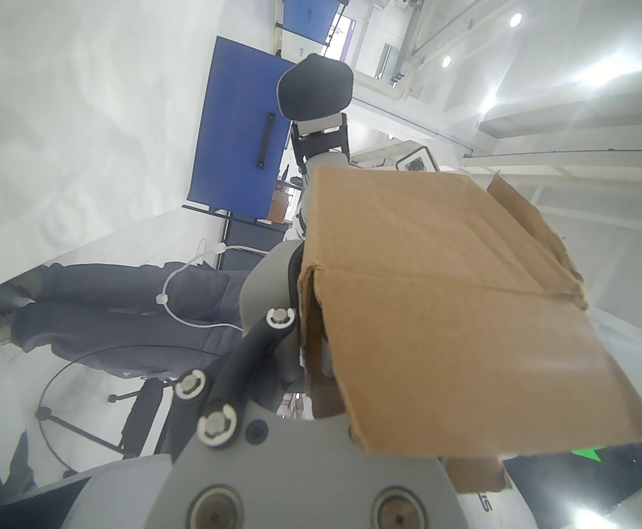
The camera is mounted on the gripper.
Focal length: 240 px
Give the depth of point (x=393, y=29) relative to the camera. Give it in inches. Around 213.7 in.
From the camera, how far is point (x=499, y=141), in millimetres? The depth is 5493 mm.
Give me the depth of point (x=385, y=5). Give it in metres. Around 5.128 m.
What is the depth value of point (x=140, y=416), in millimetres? About 1237 mm.
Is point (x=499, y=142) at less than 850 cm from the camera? Yes
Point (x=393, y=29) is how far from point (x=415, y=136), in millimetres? It comes to 2526 mm.
